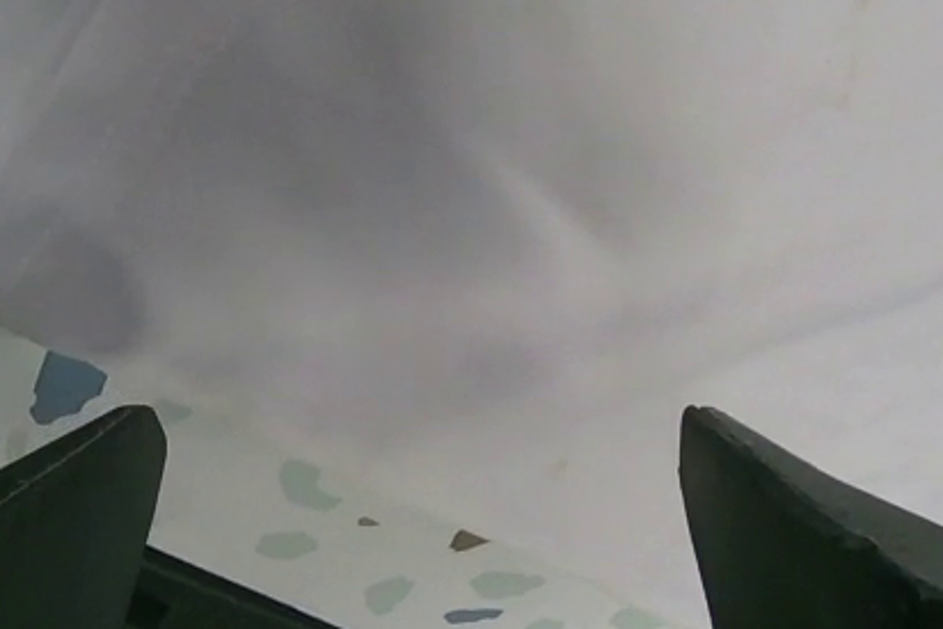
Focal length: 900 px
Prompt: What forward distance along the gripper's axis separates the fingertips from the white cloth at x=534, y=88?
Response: 4.8 centimeters

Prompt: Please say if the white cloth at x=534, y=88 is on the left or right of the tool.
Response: right

